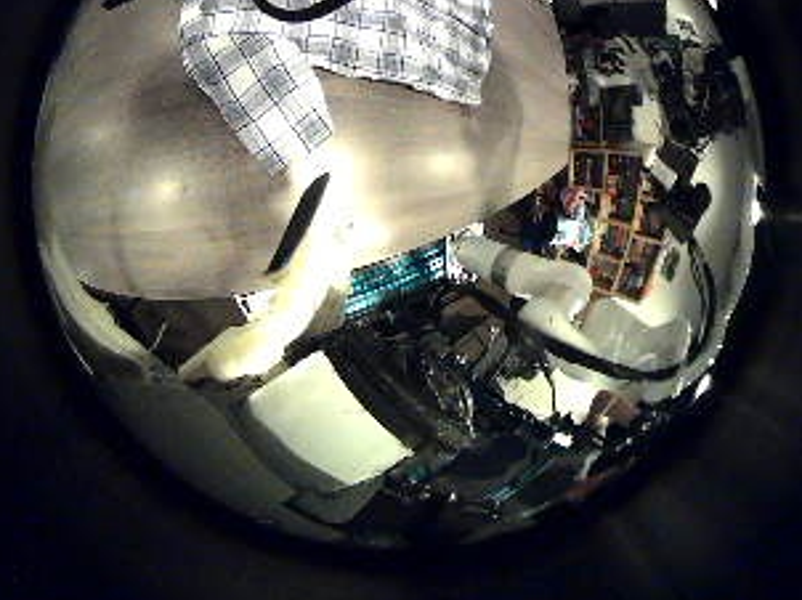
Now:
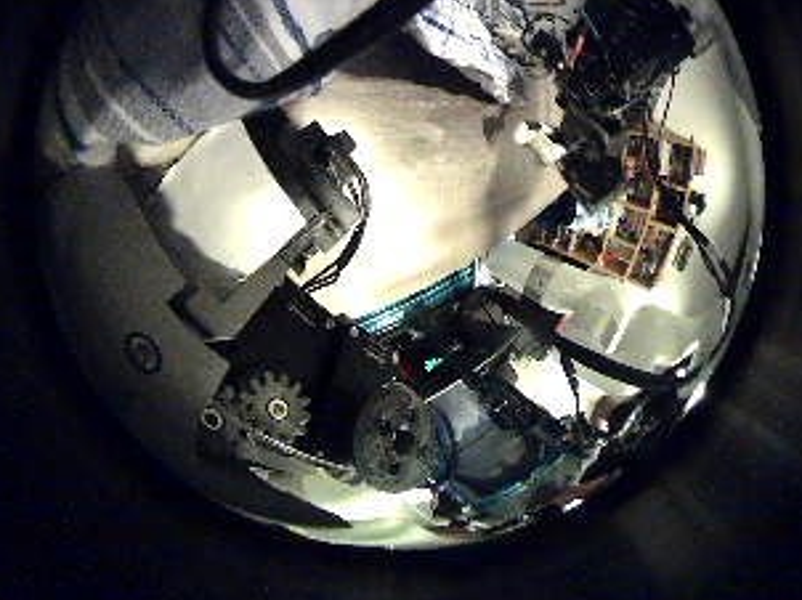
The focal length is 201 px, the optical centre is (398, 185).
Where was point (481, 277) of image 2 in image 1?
[454, 270]
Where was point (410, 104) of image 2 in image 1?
[384, 108]
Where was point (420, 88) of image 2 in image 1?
[392, 98]
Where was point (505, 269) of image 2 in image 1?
[473, 259]
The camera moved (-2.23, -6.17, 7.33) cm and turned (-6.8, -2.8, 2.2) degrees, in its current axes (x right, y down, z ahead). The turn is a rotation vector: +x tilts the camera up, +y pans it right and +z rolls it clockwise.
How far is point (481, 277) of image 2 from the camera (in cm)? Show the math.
In image 1: (454, 270)
Lens distortion: too large to triangulate
Depth by eye: about 43.6 cm
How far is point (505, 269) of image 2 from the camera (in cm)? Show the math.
In image 1: (473, 259)
Lens distortion: too large to triangulate
Depth by eye: about 37.2 cm
